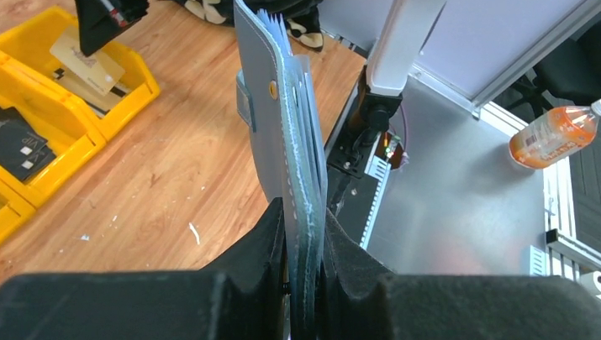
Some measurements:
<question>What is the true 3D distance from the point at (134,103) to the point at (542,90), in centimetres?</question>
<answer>About 243.8 centimetres.</answer>
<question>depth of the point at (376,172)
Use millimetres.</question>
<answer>It's about 681 millimetres away.</answer>
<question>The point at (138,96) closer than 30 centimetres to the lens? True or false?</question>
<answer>false</answer>
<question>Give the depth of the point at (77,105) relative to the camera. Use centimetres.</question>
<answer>46.4 centimetres from the camera.</answer>
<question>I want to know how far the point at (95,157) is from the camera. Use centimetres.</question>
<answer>Maybe 51.9 centimetres.</answer>
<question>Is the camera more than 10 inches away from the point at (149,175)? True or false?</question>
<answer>true</answer>
